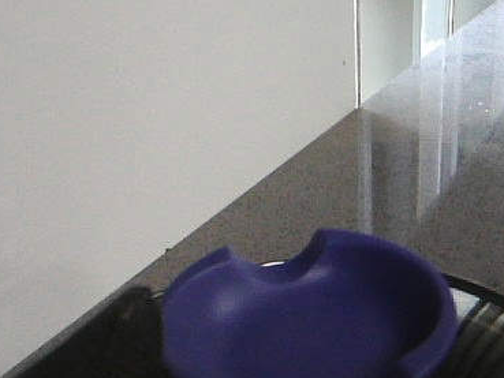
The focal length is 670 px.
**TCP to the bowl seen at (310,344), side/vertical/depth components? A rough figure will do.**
left 1 cm, down 2 cm and forward 2 cm

